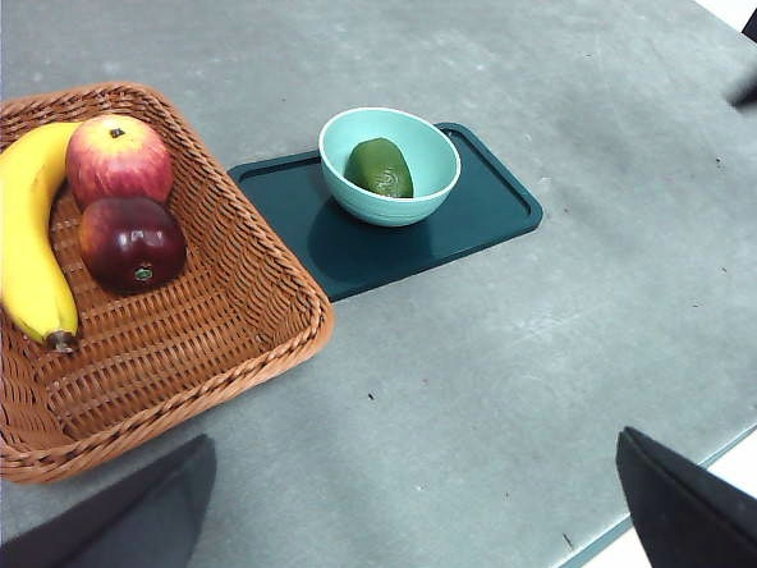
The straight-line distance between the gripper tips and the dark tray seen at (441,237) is 40 cm.
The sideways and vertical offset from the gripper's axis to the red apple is 20 cm to the left and 3 cm up.
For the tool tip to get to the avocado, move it 3 cm to the left, 1 cm up and 39 cm forward.
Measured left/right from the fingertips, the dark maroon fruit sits 18 cm to the left.
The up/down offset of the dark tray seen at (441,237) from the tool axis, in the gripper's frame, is 5 cm down.
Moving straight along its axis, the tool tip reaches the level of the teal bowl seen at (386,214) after 36 cm.
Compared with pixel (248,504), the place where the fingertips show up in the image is higher.
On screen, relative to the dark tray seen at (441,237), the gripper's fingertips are lower.
